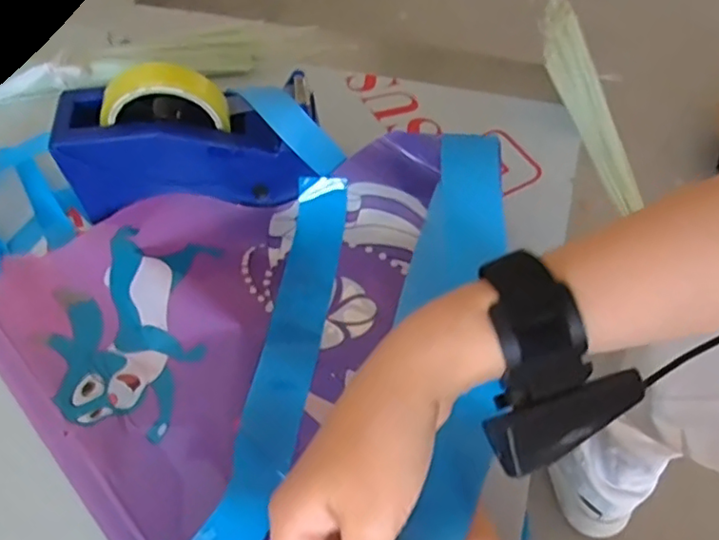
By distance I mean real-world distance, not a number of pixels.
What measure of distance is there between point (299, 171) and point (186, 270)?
0.119 meters

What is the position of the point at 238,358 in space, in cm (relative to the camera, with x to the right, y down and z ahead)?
(-8.8, 6.4, 44.1)

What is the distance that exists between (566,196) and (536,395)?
1.010 feet

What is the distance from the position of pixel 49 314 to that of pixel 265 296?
0.175 m

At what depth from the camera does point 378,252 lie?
1.637 feet

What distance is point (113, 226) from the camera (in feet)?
1.737

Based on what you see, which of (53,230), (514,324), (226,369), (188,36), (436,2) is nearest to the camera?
(514,324)

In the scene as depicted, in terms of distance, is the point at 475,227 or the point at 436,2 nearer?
the point at 475,227

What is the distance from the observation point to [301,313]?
470mm

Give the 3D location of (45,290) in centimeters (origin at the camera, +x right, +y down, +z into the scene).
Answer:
(-25.7, 1.7, 49.8)

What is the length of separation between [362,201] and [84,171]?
220 mm

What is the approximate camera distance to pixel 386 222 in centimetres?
50.5

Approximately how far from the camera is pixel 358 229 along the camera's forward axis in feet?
1.667

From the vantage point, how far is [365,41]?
1556 mm

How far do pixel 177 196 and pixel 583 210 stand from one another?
0.829 metres

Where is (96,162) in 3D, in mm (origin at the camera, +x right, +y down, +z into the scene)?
(-203, -83, 470)

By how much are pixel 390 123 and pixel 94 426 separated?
36.8 centimetres

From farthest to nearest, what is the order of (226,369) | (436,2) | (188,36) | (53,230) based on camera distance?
(436,2), (188,36), (53,230), (226,369)

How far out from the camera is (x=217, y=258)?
48.8cm

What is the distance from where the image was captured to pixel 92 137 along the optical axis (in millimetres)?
460

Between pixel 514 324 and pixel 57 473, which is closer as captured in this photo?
pixel 514 324

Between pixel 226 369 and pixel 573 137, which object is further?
pixel 573 137

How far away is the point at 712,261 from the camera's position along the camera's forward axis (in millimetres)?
256
